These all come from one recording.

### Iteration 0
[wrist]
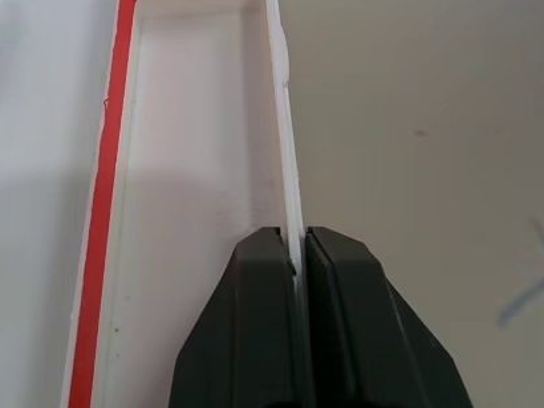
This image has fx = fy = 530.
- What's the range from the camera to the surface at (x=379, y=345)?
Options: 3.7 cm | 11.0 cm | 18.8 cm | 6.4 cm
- 6.4 cm
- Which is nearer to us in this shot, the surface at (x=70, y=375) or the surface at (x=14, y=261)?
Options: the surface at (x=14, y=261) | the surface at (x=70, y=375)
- the surface at (x=70, y=375)

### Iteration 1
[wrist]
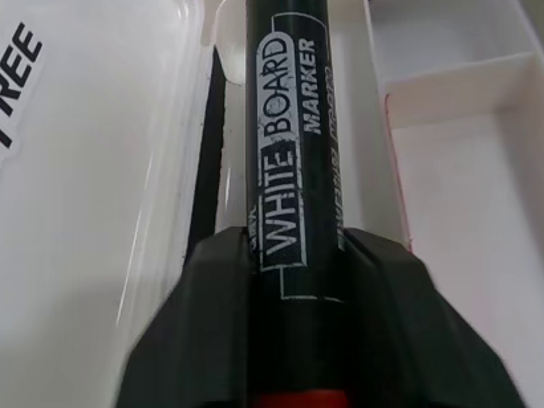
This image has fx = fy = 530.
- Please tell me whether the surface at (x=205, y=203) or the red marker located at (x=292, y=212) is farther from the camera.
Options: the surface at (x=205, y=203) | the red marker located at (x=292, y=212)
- the surface at (x=205, y=203)
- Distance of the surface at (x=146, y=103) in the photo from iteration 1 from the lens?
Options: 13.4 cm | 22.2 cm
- 13.4 cm

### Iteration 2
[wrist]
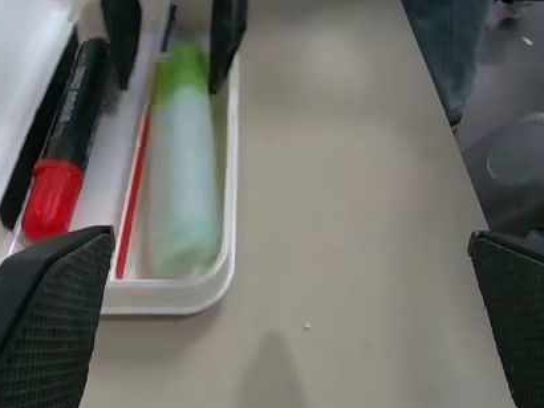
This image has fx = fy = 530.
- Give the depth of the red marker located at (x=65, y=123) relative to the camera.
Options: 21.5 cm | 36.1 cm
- 21.5 cm
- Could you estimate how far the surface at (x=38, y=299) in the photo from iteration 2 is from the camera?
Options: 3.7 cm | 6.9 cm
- 6.9 cm
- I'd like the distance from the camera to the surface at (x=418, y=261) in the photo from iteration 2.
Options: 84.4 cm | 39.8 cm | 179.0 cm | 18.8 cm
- 18.8 cm
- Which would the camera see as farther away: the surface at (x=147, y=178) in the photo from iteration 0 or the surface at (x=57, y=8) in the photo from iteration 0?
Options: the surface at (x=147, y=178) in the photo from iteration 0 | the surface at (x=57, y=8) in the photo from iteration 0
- the surface at (x=57, y=8) in the photo from iteration 0
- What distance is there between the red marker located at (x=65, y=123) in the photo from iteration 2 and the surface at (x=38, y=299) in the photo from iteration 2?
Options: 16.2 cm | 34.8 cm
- 16.2 cm
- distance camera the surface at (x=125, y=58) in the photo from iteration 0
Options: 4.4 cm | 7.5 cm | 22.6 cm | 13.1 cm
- 13.1 cm
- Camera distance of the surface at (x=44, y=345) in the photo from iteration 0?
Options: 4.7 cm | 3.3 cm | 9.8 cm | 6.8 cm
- 9.8 cm
